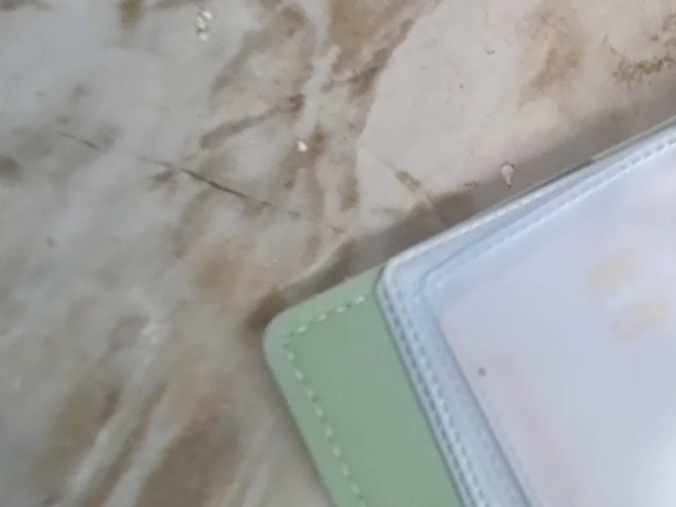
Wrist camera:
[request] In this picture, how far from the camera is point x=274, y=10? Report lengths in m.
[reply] 0.137 m.
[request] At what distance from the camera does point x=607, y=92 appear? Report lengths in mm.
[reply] 131 mm or so.
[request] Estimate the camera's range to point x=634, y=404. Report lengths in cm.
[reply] Its depth is about 10.1 cm.
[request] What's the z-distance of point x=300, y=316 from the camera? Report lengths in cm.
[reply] 11.2 cm or so.
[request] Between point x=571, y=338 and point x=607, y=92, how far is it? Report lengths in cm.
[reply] 5.4 cm or so.
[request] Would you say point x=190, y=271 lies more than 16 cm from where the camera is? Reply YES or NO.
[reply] NO
